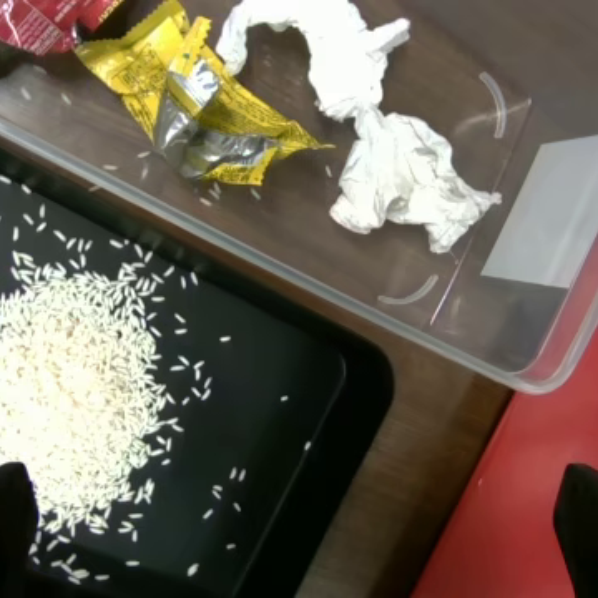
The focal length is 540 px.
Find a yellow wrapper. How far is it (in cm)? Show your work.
Location: (150, 65)
Opposite edges: (132, 30), (263, 172)
Span in pixels = sqrt((263 - 132)^2 + (172 - 30)^2) = 193 px
Real span ≈ 8.8 cm
Depth = focal length * real span / span in pixels = 540 * 8.8 / 193 = 24.6 cm
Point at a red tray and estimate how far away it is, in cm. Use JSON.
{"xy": [595, 424], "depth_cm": 35.2}
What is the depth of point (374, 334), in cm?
30.5
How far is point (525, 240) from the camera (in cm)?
27.2
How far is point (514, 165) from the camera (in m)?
0.308
